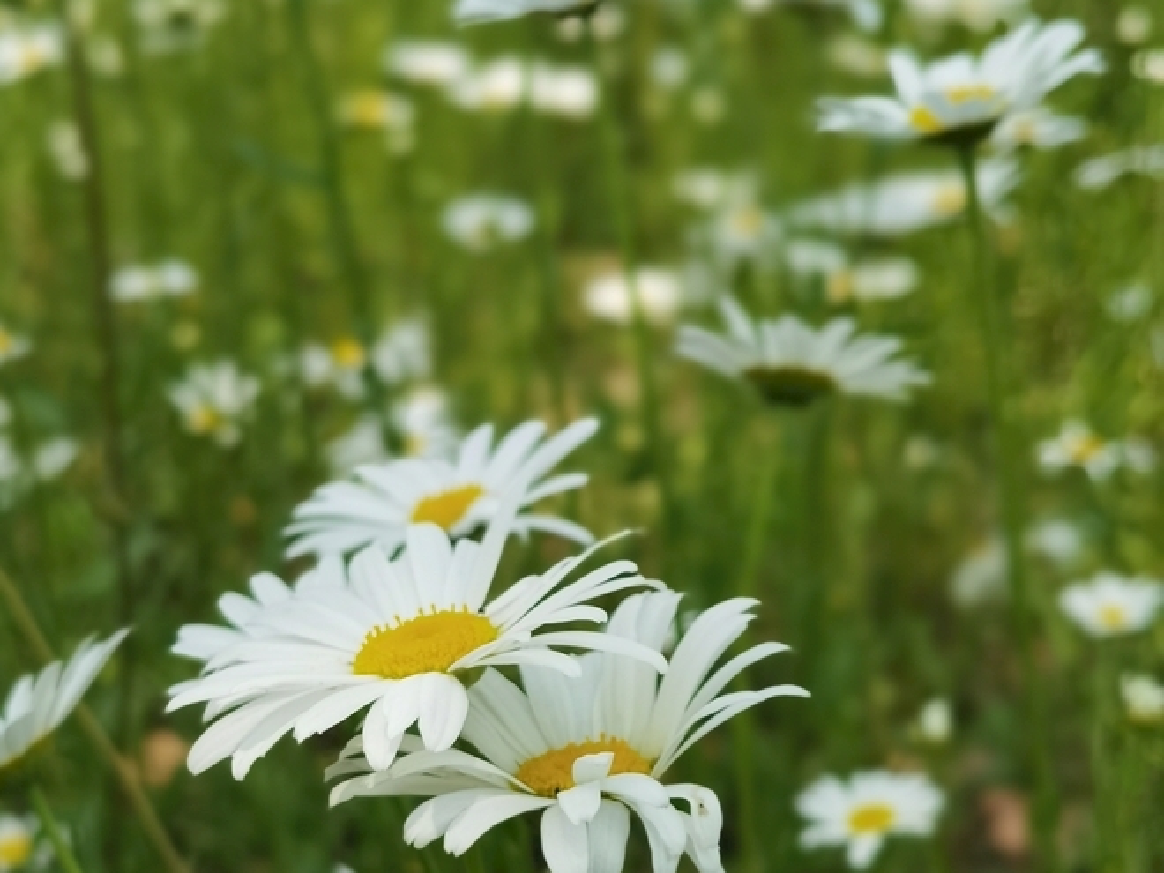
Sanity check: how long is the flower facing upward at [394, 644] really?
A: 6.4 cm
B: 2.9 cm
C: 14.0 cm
A
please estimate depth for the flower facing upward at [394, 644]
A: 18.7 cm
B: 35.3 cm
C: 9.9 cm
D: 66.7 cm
B
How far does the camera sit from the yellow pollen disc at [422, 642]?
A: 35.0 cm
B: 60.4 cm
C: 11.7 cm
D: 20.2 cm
A
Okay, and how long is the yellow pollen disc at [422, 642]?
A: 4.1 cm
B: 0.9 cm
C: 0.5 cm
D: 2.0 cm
D
